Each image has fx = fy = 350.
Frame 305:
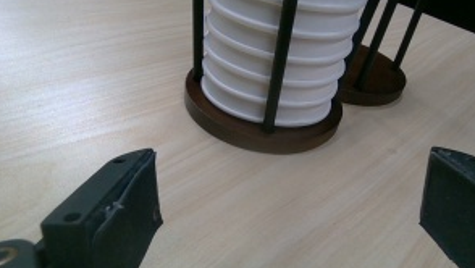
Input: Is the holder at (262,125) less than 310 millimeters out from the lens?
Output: Yes.
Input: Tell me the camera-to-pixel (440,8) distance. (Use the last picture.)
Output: 629 millimeters.
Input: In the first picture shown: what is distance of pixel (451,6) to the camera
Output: 613 millimeters.
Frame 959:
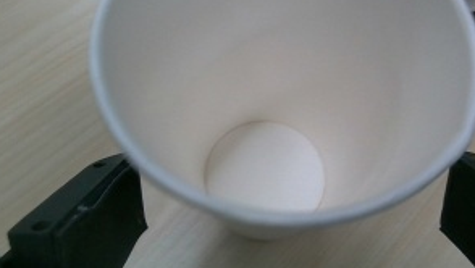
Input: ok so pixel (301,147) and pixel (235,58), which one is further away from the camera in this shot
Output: Pixel (301,147).
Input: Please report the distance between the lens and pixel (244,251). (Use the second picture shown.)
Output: 161 millimeters.
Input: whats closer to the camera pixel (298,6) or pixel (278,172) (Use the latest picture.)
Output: Pixel (298,6).
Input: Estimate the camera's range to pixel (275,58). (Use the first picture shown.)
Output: 173 millimeters.
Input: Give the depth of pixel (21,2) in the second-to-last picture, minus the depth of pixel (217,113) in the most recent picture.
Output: 153 millimeters.
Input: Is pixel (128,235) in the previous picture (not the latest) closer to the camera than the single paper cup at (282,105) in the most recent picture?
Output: Yes.
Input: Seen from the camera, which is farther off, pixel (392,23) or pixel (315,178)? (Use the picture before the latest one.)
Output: Pixel (392,23).
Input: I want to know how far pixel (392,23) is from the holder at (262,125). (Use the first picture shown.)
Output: 341 millimeters.
